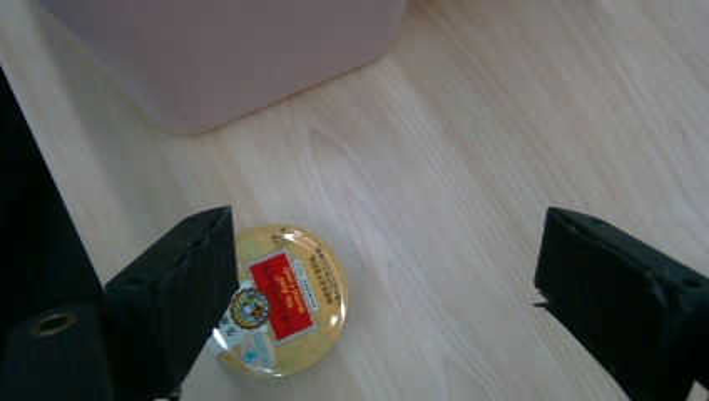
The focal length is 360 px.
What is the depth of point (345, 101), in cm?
21.9
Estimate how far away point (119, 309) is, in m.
0.060
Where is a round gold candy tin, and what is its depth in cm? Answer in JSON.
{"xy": [280, 329], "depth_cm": 16.6}
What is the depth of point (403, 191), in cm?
21.1
